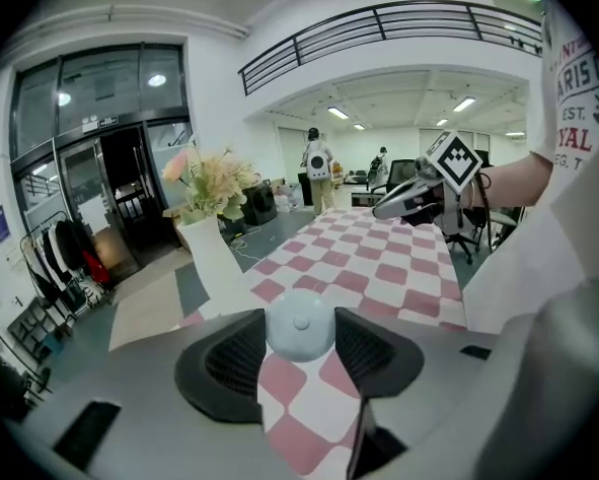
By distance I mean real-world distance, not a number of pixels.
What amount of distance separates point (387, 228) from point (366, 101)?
14.533 feet

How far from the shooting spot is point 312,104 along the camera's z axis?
309.4 cm

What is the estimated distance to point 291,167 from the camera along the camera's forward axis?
4674mm

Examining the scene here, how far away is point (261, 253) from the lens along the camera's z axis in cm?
213.7

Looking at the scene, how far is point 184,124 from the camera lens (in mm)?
2166

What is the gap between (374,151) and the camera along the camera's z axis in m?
5.423

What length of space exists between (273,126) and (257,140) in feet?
2.597

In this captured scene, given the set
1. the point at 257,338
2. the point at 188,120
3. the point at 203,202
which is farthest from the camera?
the point at 188,120

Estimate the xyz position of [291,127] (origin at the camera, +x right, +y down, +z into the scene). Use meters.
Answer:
(-0.257, -3.595, 4.179)

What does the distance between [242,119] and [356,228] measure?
385.3cm

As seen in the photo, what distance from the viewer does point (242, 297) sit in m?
0.324

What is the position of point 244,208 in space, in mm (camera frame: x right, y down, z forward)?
(-1121, -641, 2980)

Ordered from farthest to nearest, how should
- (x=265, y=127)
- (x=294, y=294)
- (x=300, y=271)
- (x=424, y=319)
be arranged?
(x=265, y=127)
(x=300, y=271)
(x=424, y=319)
(x=294, y=294)

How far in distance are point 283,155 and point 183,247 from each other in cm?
368.2

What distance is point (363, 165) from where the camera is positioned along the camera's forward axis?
19.546 ft

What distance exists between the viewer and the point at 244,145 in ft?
10.133

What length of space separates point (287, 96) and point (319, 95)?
101.7 cm

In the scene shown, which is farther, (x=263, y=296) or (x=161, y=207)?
(x=161, y=207)

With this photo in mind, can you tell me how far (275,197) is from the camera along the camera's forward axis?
144.60 inches

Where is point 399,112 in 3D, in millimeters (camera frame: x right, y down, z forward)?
(3069, -3869, 3283)

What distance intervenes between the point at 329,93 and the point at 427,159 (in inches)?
154.11

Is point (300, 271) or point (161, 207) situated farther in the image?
point (161, 207)

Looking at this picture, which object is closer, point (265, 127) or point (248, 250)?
point (248, 250)
